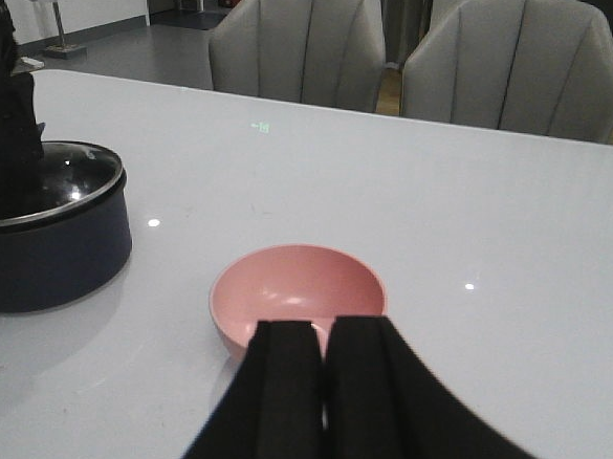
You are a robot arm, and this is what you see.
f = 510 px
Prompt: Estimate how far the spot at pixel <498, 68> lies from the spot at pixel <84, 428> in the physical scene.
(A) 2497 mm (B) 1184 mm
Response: B

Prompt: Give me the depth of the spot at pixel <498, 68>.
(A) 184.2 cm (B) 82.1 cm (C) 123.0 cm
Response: C

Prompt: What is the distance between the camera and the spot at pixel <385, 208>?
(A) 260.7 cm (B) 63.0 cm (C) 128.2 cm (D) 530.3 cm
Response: B

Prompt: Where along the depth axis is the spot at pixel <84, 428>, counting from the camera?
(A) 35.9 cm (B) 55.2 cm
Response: A

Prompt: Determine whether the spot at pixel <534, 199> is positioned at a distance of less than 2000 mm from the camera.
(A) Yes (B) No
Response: A

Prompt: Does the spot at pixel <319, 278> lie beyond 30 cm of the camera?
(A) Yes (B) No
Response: A

